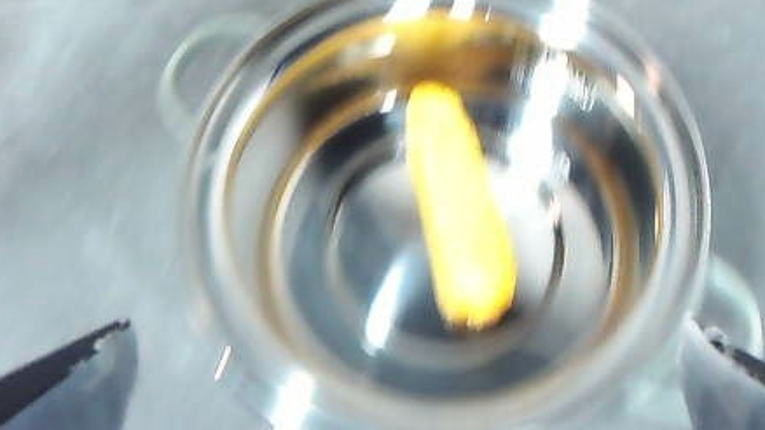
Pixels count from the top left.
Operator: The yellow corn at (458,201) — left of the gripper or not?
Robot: No
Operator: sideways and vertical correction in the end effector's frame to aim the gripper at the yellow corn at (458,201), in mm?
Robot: Right by 18 mm, down by 74 mm
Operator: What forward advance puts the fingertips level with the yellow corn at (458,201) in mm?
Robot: 245 mm
